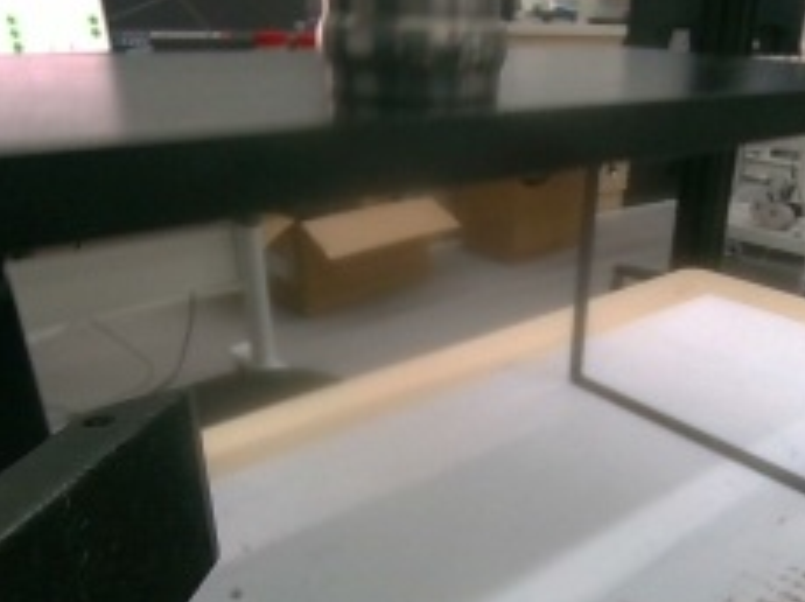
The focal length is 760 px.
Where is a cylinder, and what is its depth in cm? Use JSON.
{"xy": [418, 26], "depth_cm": 15.6}
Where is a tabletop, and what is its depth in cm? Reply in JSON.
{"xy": [292, 117], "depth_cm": 13.7}
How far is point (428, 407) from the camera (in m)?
0.50
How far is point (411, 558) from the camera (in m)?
0.36
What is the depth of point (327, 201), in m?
0.14
